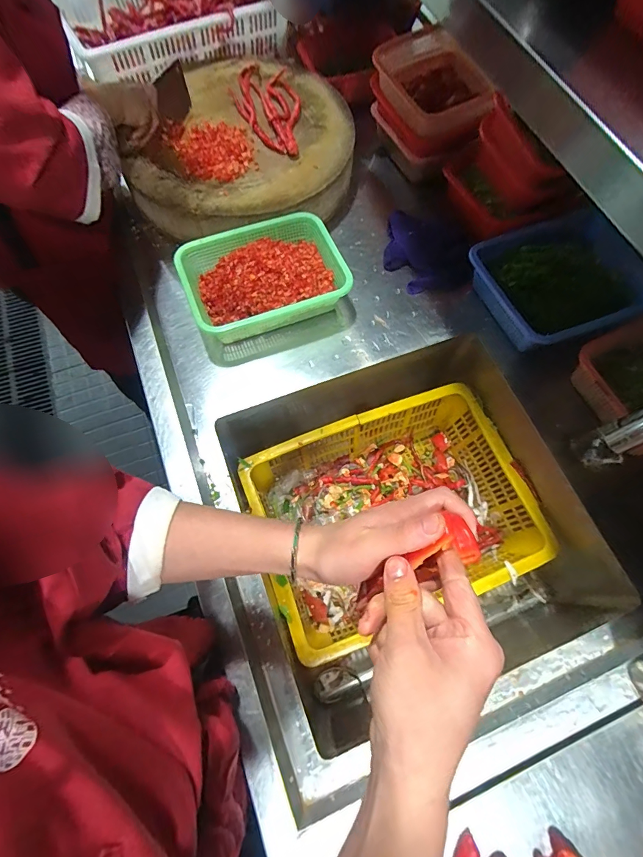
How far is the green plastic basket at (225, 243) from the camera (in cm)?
71.0
